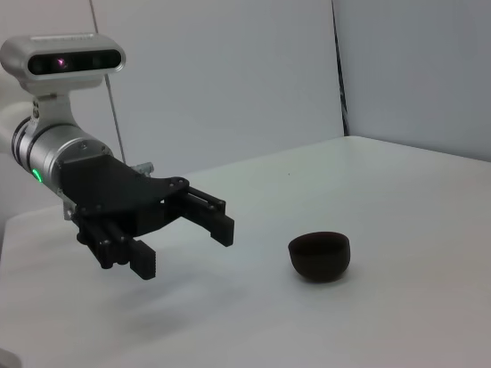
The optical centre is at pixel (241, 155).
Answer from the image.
Q: Write the position of the teacup relative to the camera as x, y, z, in metres, using the axes x right, y up, z backward.
A: 0.064, -0.083, -0.445
